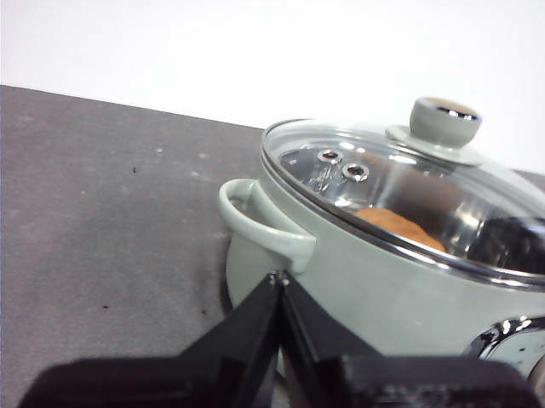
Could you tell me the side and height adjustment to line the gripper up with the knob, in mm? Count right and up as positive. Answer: [+104, +34]
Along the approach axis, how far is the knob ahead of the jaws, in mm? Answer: 137
